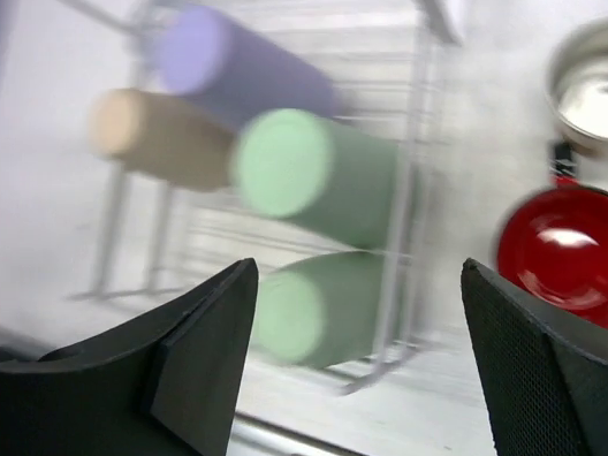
Question: To tow the red cup toward the nearer side edge of the picture, do you pull it right?
Answer: yes

Question: Is a leftward move in the image the correct choice for getting from the red cup to the lavender tumbler?
Answer: yes

Question: Would telling the robot to swing its gripper rightward in the camera frame send it away from it or toward it, with respect to the lavender tumbler?
Answer: away from it

